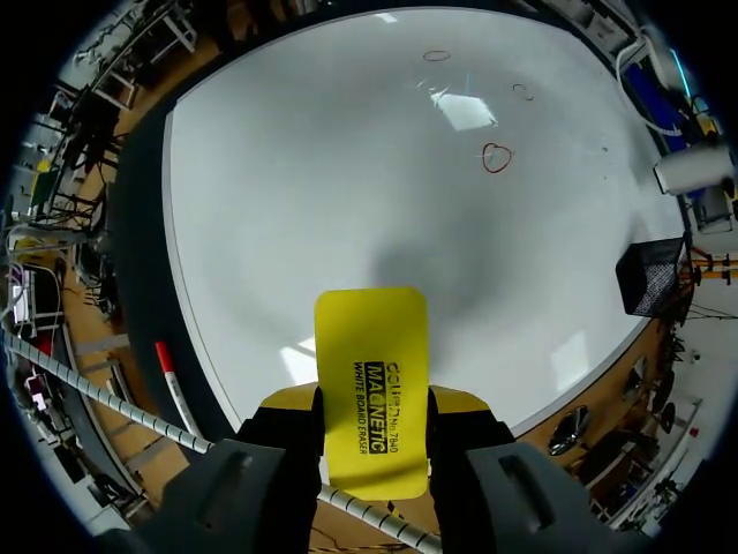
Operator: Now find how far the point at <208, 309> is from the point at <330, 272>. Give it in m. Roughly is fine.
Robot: Approx. 0.13 meters
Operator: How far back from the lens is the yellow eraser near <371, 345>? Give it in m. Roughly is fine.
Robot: Approx. 0.09 meters
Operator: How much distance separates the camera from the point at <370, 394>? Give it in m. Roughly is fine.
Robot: Approx. 0.09 meters
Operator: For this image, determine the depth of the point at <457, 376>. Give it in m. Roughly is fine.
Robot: Approx. 0.19 meters
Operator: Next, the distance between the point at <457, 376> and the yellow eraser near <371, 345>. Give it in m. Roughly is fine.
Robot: Approx. 0.13 meters
